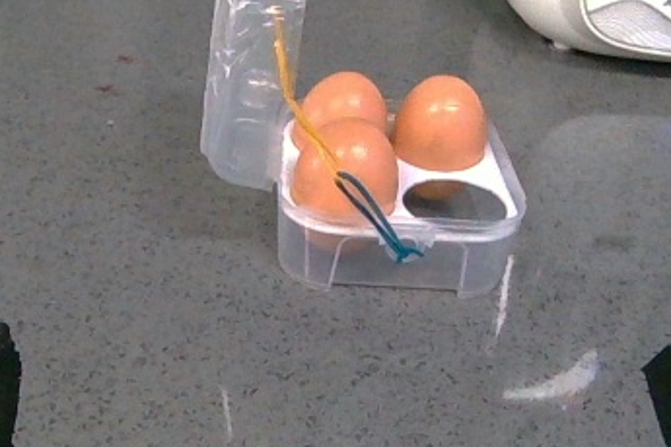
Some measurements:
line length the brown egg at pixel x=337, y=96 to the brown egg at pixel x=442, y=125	5 centimeters
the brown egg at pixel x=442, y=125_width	4 centimeters
